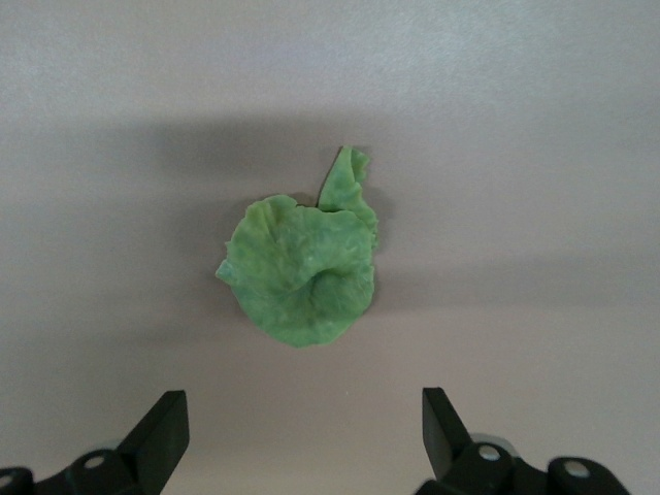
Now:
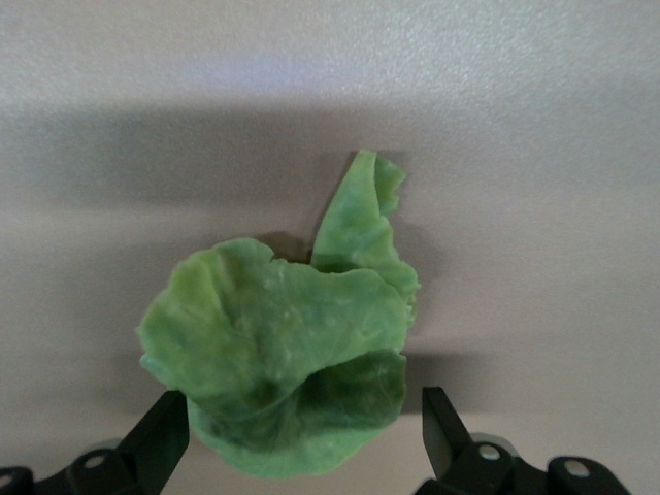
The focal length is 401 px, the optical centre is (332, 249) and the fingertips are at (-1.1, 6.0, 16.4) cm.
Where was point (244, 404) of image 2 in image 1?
[281, 286]
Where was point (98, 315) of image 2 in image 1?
[188, 244]
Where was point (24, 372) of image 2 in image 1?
[141, 279]
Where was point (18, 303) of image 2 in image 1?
[140, 237]
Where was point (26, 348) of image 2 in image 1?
[143, 264]
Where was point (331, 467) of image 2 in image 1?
[331, 339]
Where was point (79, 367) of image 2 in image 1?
[175, 276]
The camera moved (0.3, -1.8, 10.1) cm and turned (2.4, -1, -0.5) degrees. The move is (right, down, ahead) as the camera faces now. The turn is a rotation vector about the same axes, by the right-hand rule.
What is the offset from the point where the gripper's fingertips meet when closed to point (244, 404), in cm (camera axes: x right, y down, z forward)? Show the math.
Same point in image 1: (281, 286)
Lens distortion: small
Corrected for the turn = (281, 286) rotated by (-2.4, 1, 0.5) degrees = (287, 303)
Parallax in y = 303 - 404 = -101 px
Pixels from centre = 303 - 249 = 54 px
Depth = (focal length * move down - pixels from centre * move ahead) / parallax = (401 * (-1.8) - 54 * 10.1) / (-101) = (-721.8 - 545.4) / (-101) = -1267.2 / (-101) = 12.5 cm
Right of the camera = (x - centre x) * depth / focal length = (244 - 332) * 12.5 / 401 = -2.7 cm
Down from the camera = (y - centre y) * depth / focal length = (404 - 249) * 12.5 / 401 = 4.8 cm
From the fingertips = (right, down, depth) - fingertips = (-2.7, 4.8, 12.5) - (-1.1, 6.0, 16.4) = (-1.6, -1.2, -3.9) cm
Would closing now pinch that exact spot? maybe
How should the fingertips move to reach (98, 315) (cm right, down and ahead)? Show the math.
Same point in image 1: (188, 244)
Lens distortion: small
Corrected for the turn = (188, 244) rotated by (-2.4, 1, 0.5) degrees = (196, 260)
Parallax in x = 196 - 98 = 98 px
Pixels from centre = 196 - 332 = -136 px
Depth = (focal length * move right - pixels from centre * move ahead) / parallax = (401 * 0.3 - (-136) * 10.1) / 98 = (120.3 - (-1373.6)) / 98 = 1493.9 / 98 = 15.2 cm
Right of the camera = (x - centre x) * depth / focal length = (98 - 332) * 15.2 / 401 = -8.9 cm
Down from the camera = (y - centre y) * depth / focal length = (315 - 249) * 15.2 / 401 = 2.5 cm
From the fingertips = (right, down, depth) - fingertips = (-8.9, 2.5, 15.2) - (-1.1, 6.0, 16.4) = (-7.8, -3.5, -1.2) cm
Would closing now pinch that exact spot? no
